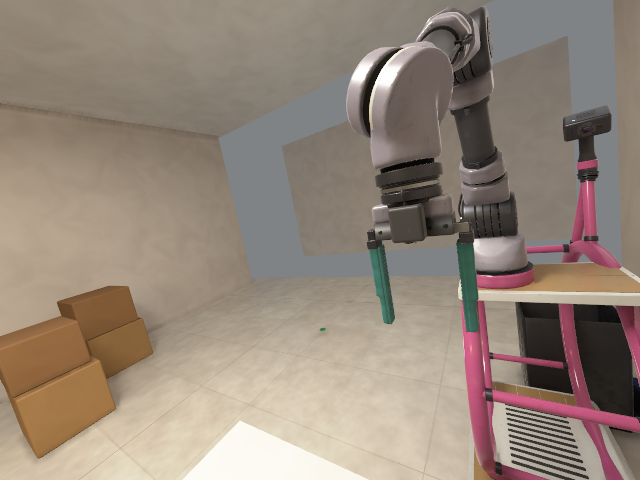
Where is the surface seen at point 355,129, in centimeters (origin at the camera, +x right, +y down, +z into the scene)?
(4.0, -12.5, 28.7)

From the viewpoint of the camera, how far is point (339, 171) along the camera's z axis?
6.054m

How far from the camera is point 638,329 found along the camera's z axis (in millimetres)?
564

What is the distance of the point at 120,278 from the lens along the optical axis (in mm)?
3403

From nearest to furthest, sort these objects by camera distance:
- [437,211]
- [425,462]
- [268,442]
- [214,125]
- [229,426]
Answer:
[437,211] < [268,442] < [425,462] < [229,426] < [214,125]

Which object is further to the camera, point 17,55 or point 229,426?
point 17,55

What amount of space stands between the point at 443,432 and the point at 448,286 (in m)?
2.144

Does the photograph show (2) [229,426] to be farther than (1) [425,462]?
Yes

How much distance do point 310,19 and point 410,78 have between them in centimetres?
284.3

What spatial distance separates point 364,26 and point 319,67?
0.756 metres

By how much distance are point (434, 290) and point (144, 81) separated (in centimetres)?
413.6

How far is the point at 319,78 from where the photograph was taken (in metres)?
3.452

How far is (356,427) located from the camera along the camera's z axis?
149.0 cm

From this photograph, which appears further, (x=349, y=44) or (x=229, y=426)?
(x=349, y=44)

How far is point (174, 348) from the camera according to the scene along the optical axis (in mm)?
2979

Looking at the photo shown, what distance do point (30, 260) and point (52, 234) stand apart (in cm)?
33.4

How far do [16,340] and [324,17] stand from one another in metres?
3.549

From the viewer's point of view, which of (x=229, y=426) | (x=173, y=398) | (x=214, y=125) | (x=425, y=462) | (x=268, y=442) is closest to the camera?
(x=268, y=442)

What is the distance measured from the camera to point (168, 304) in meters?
3.877

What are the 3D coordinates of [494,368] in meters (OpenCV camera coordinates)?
(1.195, 0.880, 1.732)

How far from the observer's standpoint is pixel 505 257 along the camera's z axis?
0.679 meters

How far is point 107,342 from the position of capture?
8.550ft

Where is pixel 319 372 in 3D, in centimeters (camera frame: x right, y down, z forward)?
(-0.4, 107.1, 204.5)
